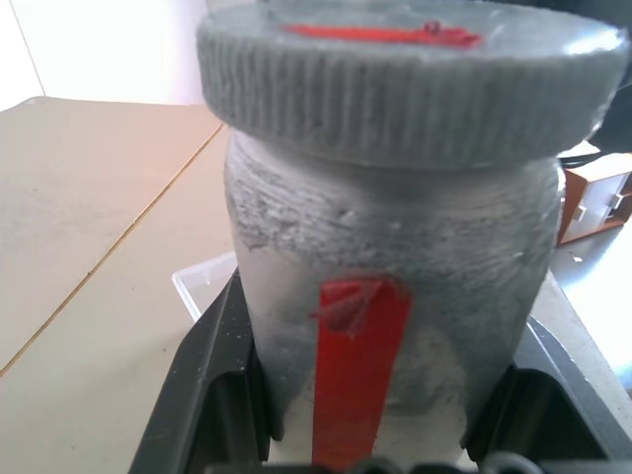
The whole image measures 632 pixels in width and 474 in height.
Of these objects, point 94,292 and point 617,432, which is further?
point 94,292

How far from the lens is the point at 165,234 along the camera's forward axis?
35.6cm

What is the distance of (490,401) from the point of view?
64 millimetres

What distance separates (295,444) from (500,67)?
2.49 inches

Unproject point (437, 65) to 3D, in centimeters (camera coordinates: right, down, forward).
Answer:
(1.3, -1.9, 4.2)

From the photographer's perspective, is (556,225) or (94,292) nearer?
(556,225)

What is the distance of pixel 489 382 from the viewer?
6.1 centimetres

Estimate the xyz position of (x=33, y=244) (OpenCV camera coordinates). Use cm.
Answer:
(-25.1, 0.5, 34.2)

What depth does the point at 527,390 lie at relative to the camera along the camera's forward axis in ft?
0.201

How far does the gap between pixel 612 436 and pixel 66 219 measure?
42.9 centimetres

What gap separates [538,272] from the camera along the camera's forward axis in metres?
0.059

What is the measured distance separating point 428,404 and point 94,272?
0.320 m

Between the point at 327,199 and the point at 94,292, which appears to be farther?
the point at 94,292

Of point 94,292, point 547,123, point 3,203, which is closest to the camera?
point 547,123

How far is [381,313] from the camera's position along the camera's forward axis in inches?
2.28

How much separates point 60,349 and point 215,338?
0.801ft

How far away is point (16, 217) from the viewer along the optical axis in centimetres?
37.6

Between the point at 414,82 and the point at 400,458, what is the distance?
0.059 m

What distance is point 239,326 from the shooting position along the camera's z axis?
66 mm

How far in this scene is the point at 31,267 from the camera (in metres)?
0.316

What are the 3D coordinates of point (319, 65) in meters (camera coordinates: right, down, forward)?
(0.000, -0.020, 0.044)

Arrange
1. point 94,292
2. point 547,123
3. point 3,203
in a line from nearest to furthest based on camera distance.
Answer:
point 547,123 < point 94,292 < point 3,203

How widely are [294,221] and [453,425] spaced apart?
0.042 meters
